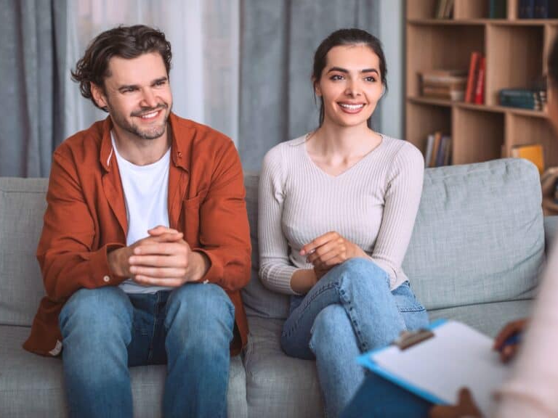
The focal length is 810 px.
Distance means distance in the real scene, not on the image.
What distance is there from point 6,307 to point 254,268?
66 centimetres

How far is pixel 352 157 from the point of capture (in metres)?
2.13

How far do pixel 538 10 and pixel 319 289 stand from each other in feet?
7.05

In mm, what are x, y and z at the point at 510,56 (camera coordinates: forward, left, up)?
(3745, -1084, 714)

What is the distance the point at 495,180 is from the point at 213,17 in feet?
7.22

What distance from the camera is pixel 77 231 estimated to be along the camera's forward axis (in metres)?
1.95

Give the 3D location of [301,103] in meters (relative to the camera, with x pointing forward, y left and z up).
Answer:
(4.03, -0.11, 0.53)

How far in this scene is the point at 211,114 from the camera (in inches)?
162

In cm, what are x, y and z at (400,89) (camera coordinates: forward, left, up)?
(444, -67, 66)

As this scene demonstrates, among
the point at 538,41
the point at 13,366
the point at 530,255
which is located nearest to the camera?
the point at 13,366

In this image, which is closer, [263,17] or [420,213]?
[420,213]

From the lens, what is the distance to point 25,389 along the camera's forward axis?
184cm

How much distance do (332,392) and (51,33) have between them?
8.53 ft

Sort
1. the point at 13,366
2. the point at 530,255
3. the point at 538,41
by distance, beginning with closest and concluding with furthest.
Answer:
the point at 13,366 → the point at 530,255 → the point at 538,41

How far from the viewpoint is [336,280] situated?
1759 millimetres

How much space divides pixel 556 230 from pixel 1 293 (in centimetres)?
154

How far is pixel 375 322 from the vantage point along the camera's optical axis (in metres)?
1.70

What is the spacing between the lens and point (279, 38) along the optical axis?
4.01 meters

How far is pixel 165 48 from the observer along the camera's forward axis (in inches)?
83.4

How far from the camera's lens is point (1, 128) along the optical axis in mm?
3751

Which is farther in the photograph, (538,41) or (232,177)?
(538,41)

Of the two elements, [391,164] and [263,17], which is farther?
[263,17]

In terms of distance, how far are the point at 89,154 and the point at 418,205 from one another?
84cm
